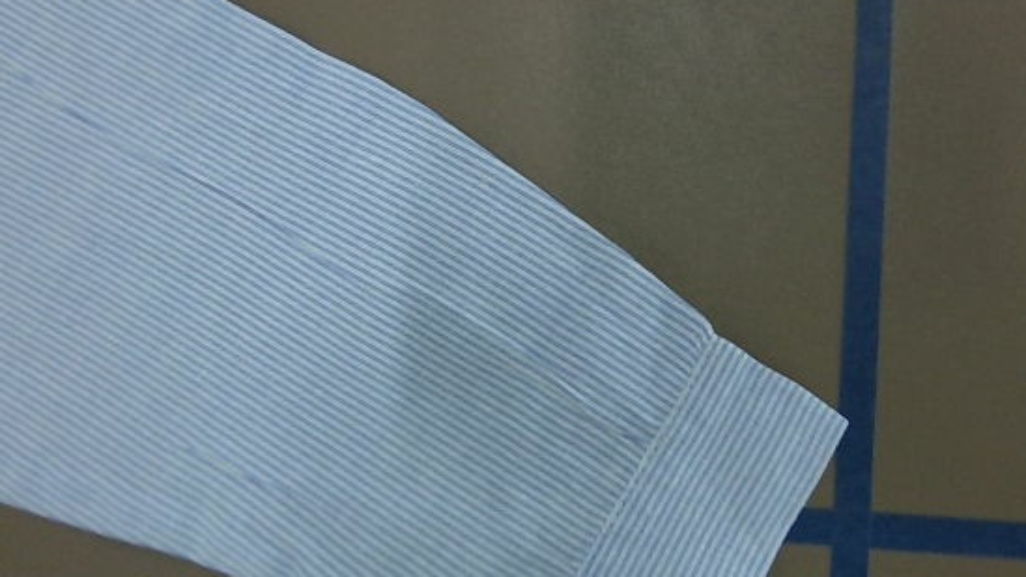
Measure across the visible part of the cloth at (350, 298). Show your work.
Physical size ≈ 14.2 cm
Edge pixels: (211, 567), (443, 120)
Size in pixels = √((443 − 211)² + (567 − 120)²) = 504 px
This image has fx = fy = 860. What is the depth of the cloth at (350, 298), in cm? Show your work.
Depth = focal length × physical size / size in pixels = 860 × 14.2 / 504 = 24.2 cm
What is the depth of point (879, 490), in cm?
23.5
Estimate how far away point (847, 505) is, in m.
0.235
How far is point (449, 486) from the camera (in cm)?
23.6
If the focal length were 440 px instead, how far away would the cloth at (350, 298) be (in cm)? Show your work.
Depth = focal length × physical size / size in pixels = 440 × 14.2 / 504 = 12.4 cm
